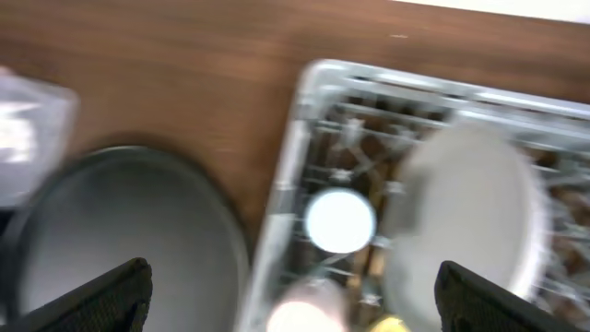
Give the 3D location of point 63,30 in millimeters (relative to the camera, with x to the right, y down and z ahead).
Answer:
(-379, -222, 490)

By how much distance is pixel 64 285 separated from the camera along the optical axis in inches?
16.58

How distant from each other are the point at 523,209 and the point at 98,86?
0.55 m

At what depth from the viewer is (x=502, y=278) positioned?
19.1 centimetres

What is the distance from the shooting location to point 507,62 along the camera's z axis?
376 mm

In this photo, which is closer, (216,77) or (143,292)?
(143,292)

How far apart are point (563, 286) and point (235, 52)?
0.50m

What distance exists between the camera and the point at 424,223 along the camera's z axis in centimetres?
29.5

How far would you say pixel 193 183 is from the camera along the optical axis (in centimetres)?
41.2

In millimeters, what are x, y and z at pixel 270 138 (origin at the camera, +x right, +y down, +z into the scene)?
(-30, -36, 411)

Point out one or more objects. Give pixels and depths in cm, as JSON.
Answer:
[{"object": "plate", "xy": [470, 212], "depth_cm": 24.1}]

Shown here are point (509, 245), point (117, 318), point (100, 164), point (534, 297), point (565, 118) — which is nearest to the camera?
point (117, 318)

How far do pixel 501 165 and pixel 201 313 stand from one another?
1.228 feet

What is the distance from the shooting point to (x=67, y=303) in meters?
0.06

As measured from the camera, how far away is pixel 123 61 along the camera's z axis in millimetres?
466

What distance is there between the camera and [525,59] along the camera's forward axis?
0.37 metres

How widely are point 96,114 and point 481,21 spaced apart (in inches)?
22.32

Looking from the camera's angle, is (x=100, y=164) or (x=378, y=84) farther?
(x=100, y=164)
